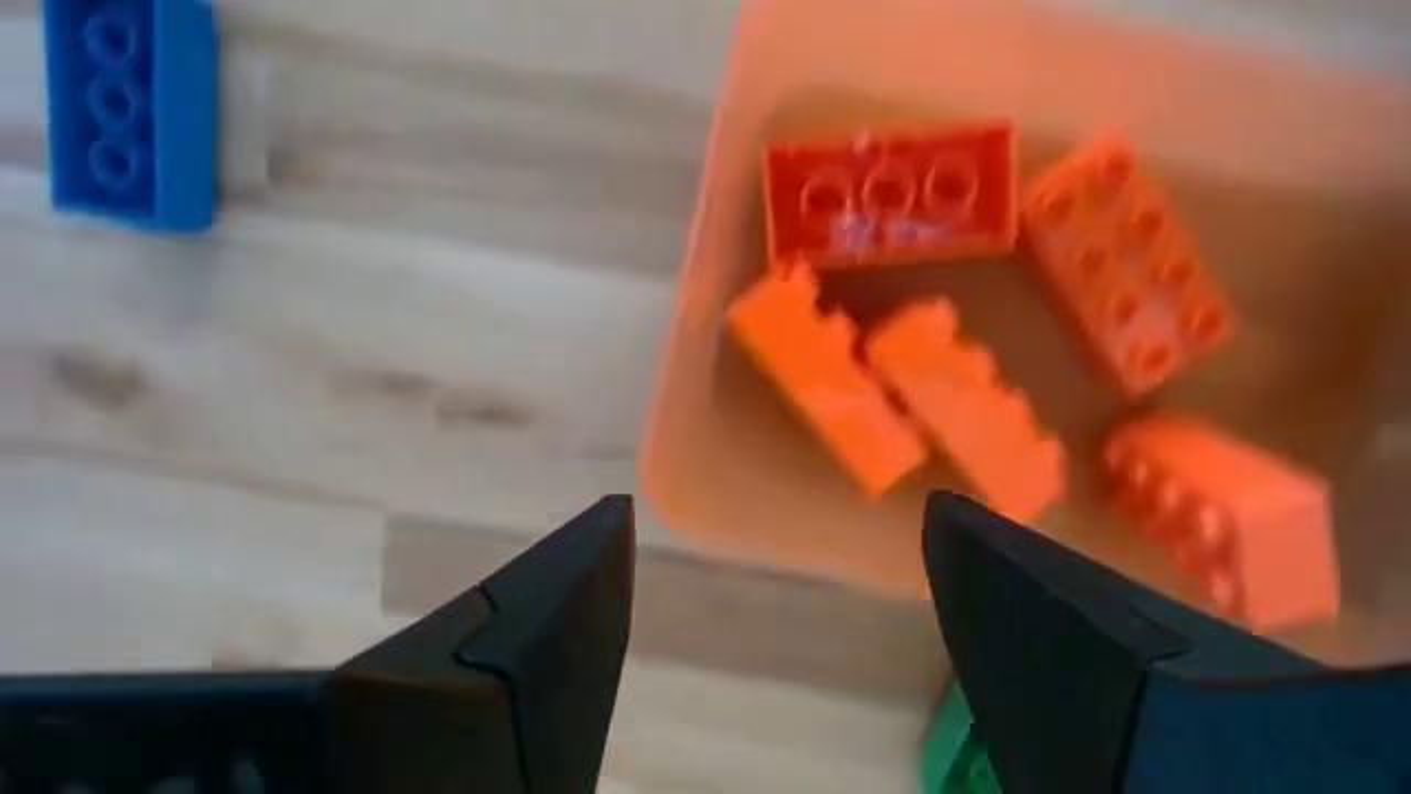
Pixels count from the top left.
### Right or left: which direction should I push the red-orange block at <1226, 506> to widen its gap from the photo's centre line?
Right.

### Which of the small red-orange studded plastic brick at <1110, 241> or the red-orange block at <1226, 506> leaves more empty space between itself and the top of the image?
The red-orange block.

### What sign is the red-orange block at <1226, 506>'s horizontal offset from centre if leftward counts as positive, positive or negative?
Negative.

### Does the left side of the frame lie nearer to the orange bin at <1271, 135> than the right side does?
No.

